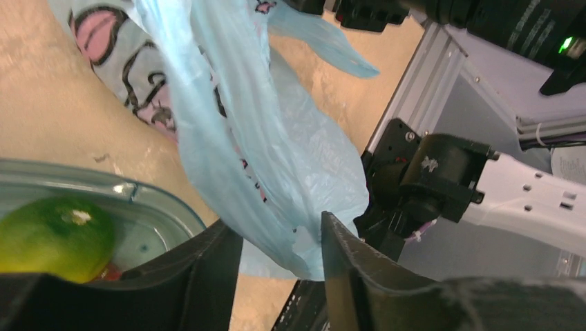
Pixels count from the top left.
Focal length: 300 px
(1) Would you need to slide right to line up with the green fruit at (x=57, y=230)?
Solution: No.
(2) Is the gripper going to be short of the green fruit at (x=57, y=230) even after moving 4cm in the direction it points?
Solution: No.
